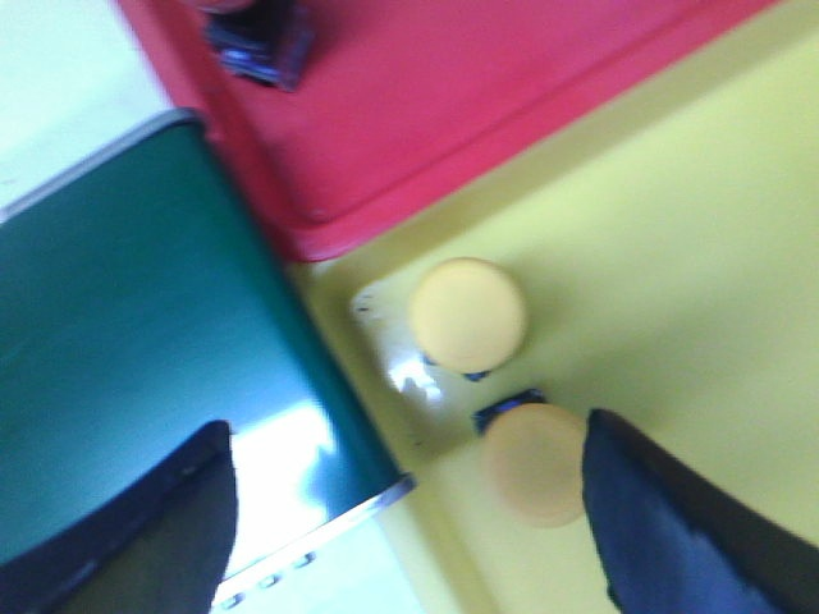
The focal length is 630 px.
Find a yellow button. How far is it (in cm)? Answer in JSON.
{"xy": [467, 310], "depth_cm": 20.6}
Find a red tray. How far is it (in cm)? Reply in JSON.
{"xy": [419, 95], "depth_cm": 29.5}
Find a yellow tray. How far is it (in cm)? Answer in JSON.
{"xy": [655, 229], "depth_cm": 28.0}
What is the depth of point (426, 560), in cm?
27.1
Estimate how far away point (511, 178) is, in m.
0.27
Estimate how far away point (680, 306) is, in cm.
27.5
